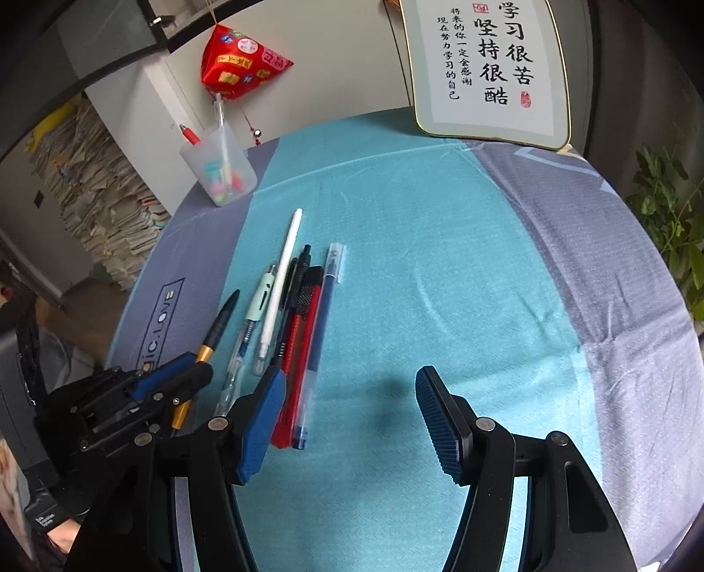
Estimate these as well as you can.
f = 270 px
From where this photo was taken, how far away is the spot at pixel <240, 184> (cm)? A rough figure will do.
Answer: ~29 centimetres
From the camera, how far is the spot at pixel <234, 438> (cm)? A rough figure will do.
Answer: ~7 centimetres
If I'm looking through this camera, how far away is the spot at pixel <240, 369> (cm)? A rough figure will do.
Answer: ~17 centimetres
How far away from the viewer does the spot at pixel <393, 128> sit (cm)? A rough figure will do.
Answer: ~31 centimetres
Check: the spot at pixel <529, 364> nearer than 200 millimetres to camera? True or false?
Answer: true
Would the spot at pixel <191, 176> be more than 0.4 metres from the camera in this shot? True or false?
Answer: true
